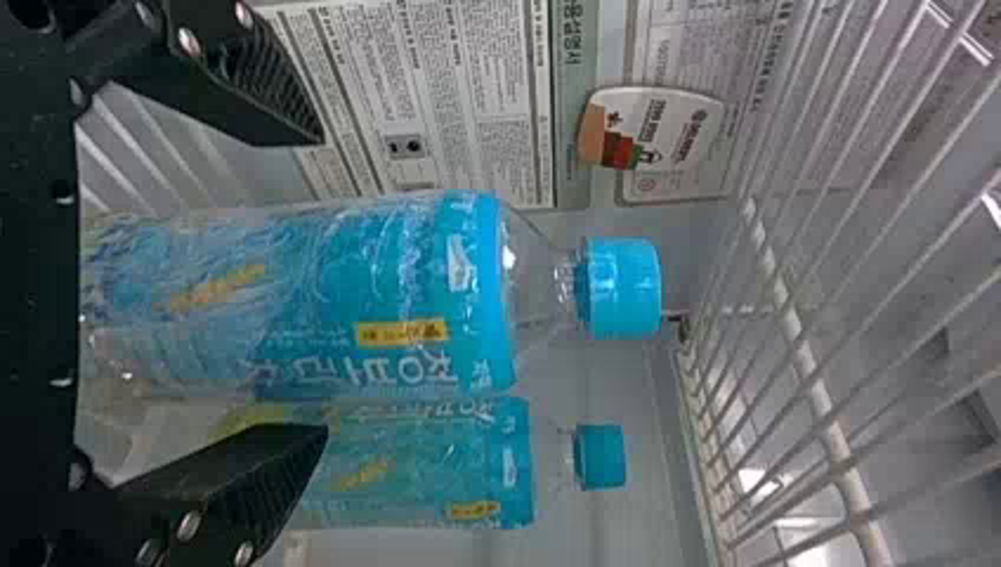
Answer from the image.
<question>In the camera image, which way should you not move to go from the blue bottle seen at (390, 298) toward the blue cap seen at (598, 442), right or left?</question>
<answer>left</answer>
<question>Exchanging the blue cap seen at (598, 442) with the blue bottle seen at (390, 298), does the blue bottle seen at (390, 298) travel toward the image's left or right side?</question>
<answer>right</answer>
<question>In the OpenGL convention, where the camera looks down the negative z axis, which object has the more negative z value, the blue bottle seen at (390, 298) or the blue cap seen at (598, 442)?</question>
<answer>the blue cap</answer>
